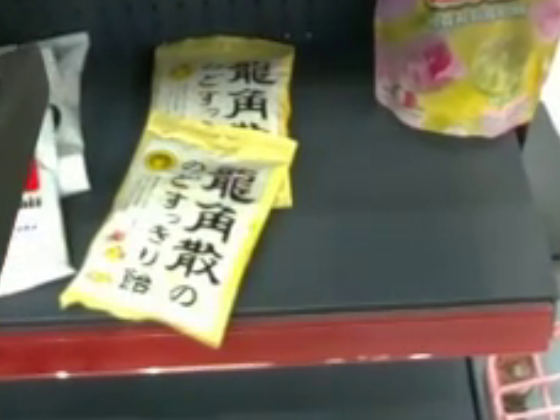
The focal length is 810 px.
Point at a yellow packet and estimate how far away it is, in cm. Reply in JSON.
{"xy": [175, 239], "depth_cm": 62.6}
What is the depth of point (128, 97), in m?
0.742
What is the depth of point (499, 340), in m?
0.630
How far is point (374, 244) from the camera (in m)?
0.650
